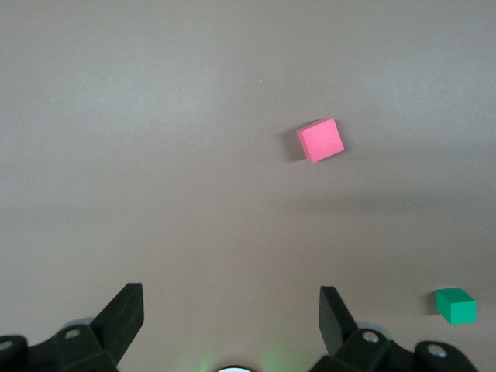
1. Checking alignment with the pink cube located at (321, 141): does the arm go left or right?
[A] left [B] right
[B]
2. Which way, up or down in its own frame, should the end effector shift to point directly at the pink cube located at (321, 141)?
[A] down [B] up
[B]
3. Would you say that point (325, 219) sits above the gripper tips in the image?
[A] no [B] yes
[B]
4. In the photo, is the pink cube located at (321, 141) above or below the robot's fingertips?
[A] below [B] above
[B]
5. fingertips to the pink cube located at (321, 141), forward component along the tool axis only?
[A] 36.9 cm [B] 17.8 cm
[A]
